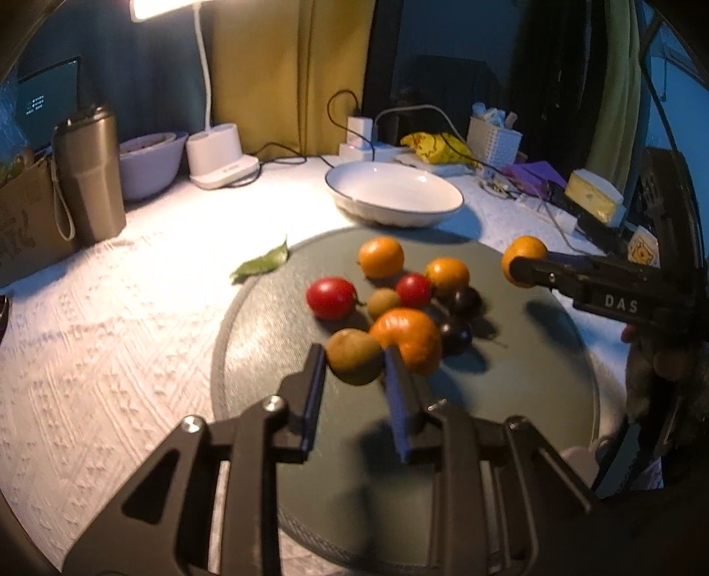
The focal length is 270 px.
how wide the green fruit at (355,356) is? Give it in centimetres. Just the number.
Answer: 2.3
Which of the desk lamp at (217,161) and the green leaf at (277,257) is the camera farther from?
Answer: desk lamp
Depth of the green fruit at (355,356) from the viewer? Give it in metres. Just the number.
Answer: 0.109
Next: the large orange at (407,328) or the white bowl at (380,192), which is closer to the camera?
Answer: large orange
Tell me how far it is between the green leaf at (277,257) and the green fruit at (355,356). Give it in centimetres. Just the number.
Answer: 14.7
